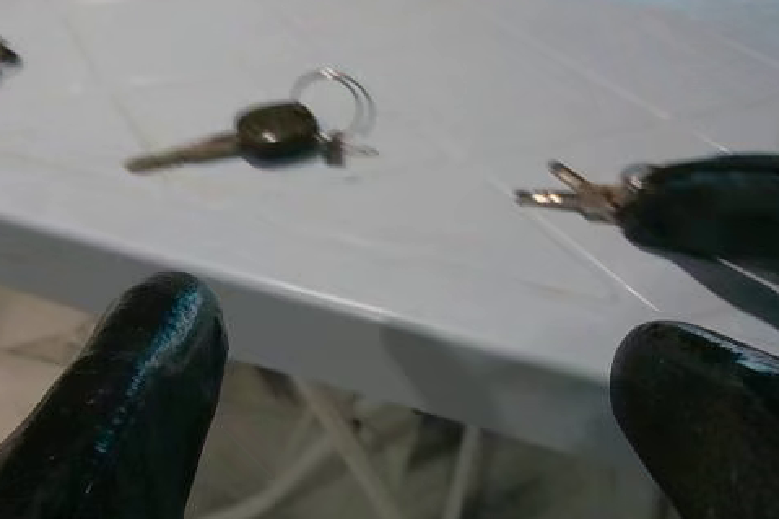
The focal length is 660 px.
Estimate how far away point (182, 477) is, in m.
0.085
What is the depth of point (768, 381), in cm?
7.4
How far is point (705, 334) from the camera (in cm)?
9.1
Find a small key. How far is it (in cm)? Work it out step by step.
Pixel: (272, 134)
Opposite edges: (127, 166), (317, 123)
Apparent size = sqrt((317 - 127)^2 + (166 - 123)^2) = 195 px
Real size: about 7.7 cm
Depth = focal length * real size / apparent size = 660 * 7.7 / 195 = 26.1 cm
